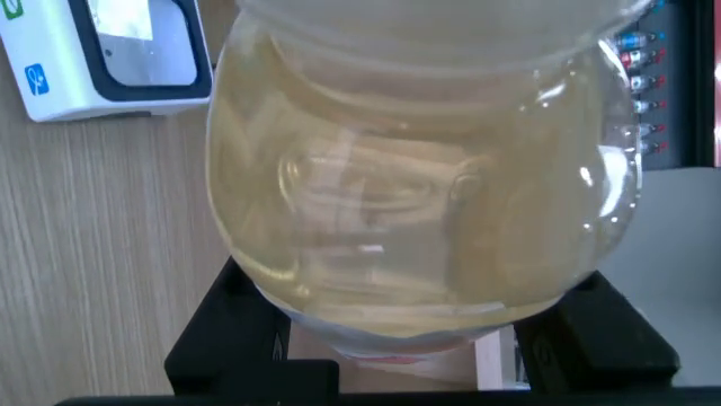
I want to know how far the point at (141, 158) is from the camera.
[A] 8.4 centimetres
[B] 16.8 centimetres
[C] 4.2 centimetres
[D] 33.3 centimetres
D
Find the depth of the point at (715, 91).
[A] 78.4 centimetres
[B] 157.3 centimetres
B
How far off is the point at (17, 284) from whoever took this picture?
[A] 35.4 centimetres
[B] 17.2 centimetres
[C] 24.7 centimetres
C
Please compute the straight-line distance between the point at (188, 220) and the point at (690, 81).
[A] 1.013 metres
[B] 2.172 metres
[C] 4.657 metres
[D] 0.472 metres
B
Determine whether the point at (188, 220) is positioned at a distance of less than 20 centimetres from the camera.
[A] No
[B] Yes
A
